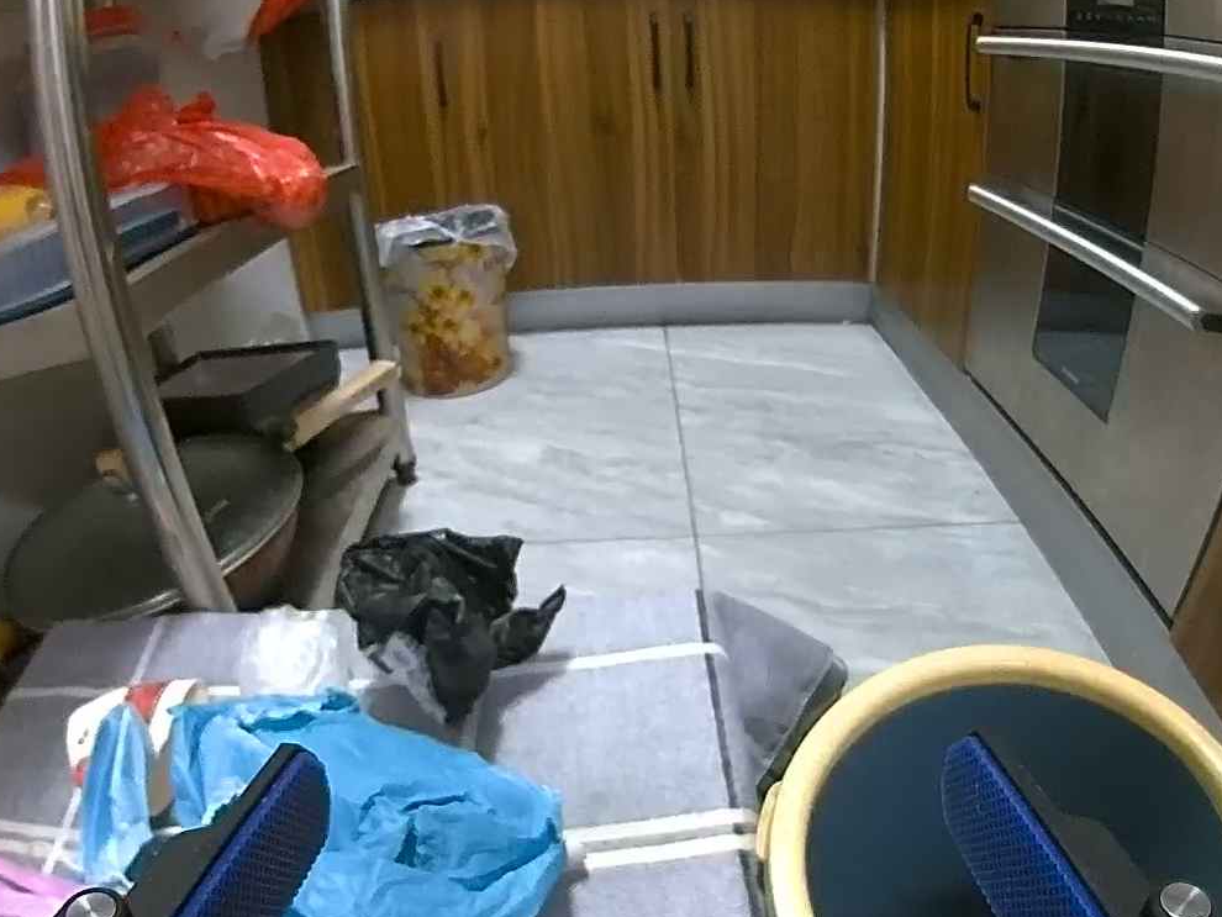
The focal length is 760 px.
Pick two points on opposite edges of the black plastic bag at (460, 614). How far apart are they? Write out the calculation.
Real size ≈ 9.2 cm
Endpoints: (389, 536), (506, 665)
Size in the image = √((506 − 389)² + (665 − 536)²) = 174 px
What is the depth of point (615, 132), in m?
1.311
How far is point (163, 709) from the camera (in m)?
0.368
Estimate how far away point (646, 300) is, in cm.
151.9
